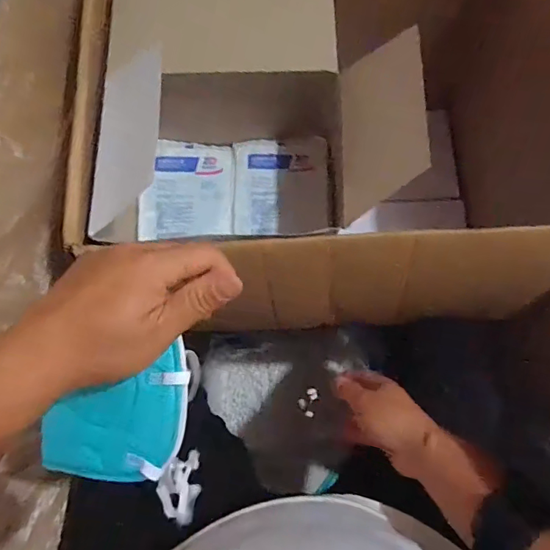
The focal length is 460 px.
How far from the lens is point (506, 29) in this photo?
24.70 inches

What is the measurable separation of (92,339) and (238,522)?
21.2cm

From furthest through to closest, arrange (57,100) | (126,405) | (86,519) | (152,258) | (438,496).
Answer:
1. (57,100)
2. (86,519)
3. (438,496)
4. (126,405)
5. (152,258)

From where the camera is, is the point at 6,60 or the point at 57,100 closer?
the point at 6,60

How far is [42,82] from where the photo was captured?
59.5cm

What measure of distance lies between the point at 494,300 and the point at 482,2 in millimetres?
411

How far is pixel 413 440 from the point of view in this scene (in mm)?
366

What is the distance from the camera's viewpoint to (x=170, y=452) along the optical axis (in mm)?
274

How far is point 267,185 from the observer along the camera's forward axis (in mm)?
641

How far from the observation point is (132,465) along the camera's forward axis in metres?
0.279

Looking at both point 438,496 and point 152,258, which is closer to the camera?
point 152,258

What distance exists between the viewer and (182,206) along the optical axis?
0.642m

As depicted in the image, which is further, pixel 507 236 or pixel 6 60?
pixel 6 60

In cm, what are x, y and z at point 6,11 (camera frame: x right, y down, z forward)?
(-31.3, -30.9, 55.5)

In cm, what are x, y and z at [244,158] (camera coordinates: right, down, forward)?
(-4.2, -16.4, 65.5)

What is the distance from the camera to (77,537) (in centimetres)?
50.9

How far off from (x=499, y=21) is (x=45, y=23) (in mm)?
605

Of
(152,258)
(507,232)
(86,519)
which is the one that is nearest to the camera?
(152,258)

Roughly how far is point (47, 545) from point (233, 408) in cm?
45.3

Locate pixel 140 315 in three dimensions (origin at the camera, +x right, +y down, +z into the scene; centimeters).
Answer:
(-6.8, 2.1, 24.0)

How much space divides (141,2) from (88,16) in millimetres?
66

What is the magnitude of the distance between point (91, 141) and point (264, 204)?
22.6cm

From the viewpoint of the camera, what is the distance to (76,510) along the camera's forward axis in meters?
0.516
